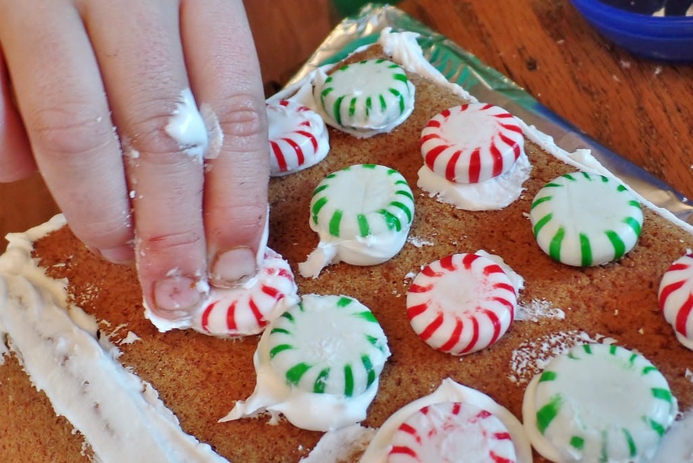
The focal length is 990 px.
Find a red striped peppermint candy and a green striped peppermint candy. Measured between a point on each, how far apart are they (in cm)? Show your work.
Red striped peppermint candy: pixel (461, 304), depth ≈ 21.6 cm
Green striped peppermint candy: pixel (328, 346), depth ≈ 21.1 cm
Offset across the image ≈ 3.0 cm
Depth offset = 21.6 − 21.1 = 0.5 cm
Total distance = √(offset across the image² + depth offset²) = √(3.0² + 0.5²) = 3.0 cm
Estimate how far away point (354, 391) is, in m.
0.209
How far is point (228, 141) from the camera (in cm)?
20.2
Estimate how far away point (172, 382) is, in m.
0.222
